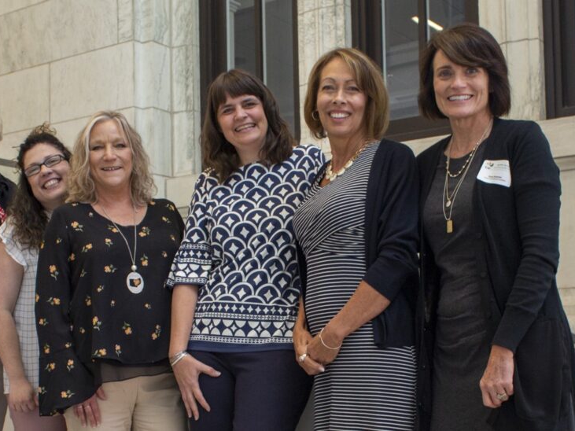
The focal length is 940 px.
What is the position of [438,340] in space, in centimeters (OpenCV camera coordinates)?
(42, 35, 266)

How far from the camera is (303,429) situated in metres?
3.04

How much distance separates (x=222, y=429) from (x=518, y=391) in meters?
0.99

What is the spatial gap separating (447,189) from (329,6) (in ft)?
13.5

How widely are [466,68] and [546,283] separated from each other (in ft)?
2.25

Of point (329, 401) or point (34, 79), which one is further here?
point (34, 79)

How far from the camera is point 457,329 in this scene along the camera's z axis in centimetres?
260

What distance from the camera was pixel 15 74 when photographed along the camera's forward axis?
7.89 meters

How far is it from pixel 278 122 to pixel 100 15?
4537mm

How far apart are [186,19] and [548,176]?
17.6 ft

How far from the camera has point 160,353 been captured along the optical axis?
10.3 feet

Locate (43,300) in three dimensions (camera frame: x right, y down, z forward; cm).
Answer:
(-82, 29, 315)

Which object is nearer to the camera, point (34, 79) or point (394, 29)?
point (394, 29)

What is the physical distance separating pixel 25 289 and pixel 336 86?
1.44m

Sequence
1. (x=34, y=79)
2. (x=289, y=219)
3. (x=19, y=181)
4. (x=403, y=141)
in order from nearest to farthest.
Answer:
1. (x=289, y=219)
2. (x=19, y=181)
3. (x=403, y=141)
4. (x=34, y=79)

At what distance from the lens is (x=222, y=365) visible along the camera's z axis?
299 cm

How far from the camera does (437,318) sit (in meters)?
2.68

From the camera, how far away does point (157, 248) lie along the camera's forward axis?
3.26 m

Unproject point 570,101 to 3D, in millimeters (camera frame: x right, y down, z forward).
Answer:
(1713, -688, 5751)

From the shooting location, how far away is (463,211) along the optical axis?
8.59 feet

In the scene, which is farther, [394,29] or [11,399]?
[394,29]

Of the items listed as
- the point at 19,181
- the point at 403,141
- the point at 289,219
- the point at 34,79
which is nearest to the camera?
the point at 289,219

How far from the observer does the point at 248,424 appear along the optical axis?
2.89 meters
